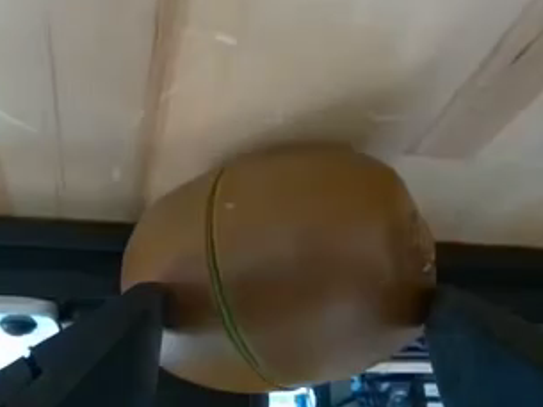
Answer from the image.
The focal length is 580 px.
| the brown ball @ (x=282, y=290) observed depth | 10 cm. |
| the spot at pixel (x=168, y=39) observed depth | 9 cm. |
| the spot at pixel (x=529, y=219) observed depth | 17 cm. |
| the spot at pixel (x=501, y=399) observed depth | 8 cm. |
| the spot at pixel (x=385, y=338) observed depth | 11 cm. |
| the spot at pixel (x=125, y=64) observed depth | 10 cm. |
